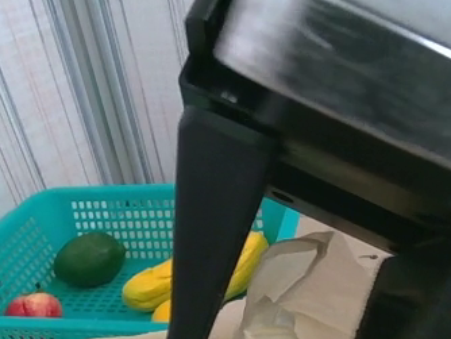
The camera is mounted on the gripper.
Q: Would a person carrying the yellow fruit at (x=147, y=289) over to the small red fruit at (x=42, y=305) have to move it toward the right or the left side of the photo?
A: Left.
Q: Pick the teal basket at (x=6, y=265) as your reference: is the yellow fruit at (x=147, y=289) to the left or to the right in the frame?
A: Right.
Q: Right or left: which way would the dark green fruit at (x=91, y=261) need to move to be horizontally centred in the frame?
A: Right.
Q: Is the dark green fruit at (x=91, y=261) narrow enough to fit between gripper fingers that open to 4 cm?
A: No.
